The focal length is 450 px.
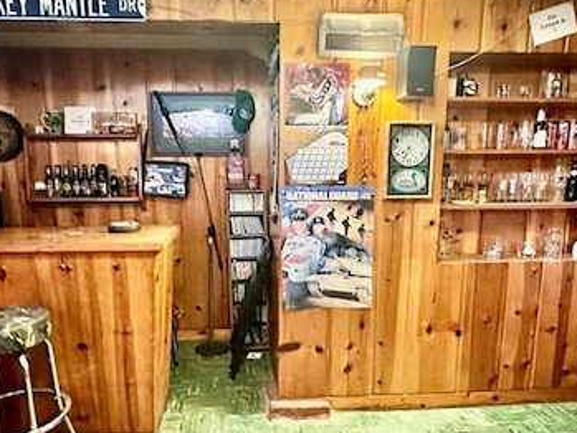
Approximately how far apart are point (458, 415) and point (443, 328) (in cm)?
49

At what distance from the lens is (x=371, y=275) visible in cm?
246

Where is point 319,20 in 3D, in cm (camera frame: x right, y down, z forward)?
(15, -95, 232)

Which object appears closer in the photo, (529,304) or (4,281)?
(4,281)

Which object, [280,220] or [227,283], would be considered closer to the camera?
[280,220]

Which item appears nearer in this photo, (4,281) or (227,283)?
(4,281)

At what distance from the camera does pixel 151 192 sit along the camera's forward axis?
11.4 ft

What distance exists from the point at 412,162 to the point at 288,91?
0.74 meters

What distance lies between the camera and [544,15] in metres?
2.45

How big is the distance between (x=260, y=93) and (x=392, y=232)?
164cm

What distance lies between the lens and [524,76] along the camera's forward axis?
2.79m

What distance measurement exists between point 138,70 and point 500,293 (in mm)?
2876

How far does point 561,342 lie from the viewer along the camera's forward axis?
8.68ft

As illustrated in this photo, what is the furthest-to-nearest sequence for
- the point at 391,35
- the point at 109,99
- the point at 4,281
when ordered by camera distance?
the point at 109,99 > the point at 391,35 > the point at 4,281

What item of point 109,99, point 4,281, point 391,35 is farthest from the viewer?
point 109,99

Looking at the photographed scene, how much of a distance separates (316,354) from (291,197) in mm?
886

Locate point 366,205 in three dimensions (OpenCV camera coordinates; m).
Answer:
(0.41, -0.04, 2.42)

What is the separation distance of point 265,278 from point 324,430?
3.30ft

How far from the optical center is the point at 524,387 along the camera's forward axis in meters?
2.64

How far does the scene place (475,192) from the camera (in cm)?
276

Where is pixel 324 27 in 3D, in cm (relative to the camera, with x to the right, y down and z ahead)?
(17, -90, 227)

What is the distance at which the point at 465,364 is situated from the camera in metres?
2.59

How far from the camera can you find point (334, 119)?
2382mm
